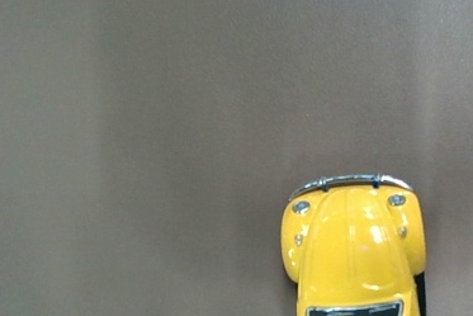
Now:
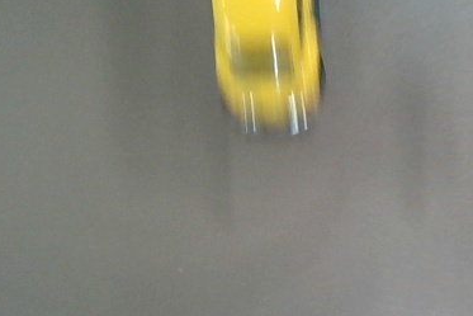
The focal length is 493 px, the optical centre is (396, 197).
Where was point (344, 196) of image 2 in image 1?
out of view
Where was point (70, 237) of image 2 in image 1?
out of view
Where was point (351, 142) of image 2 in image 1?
out of view
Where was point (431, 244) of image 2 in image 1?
out of view
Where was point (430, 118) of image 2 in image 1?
out of view
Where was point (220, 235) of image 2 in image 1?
out of view
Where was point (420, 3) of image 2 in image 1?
out of view
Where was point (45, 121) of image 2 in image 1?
out of view
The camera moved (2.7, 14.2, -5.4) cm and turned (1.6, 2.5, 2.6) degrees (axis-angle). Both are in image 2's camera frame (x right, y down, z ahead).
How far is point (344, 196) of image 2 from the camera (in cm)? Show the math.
Same point in image 1: out of view, so can't triangulate
Depth ≈ 24.3 cm
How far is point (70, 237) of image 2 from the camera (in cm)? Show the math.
Same point in image 1: out of view, so can't triangulate
Depth ≈ 23.7 cm
